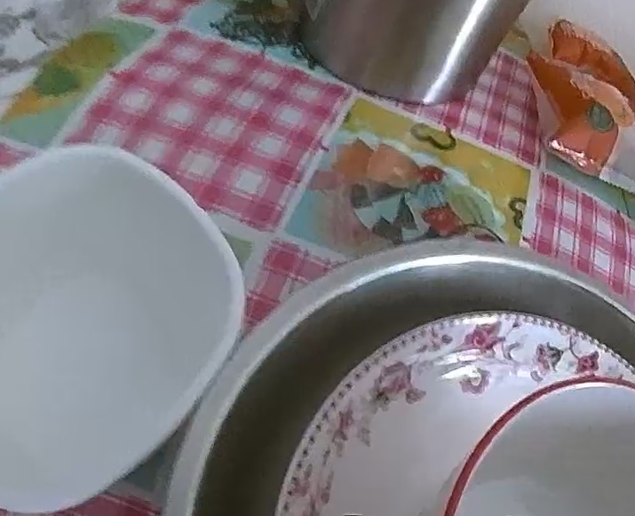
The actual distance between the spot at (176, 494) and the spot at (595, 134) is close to 299 millimeters.
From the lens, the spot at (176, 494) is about 127 millimeters away.
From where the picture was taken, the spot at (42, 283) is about 199 millimeters away.
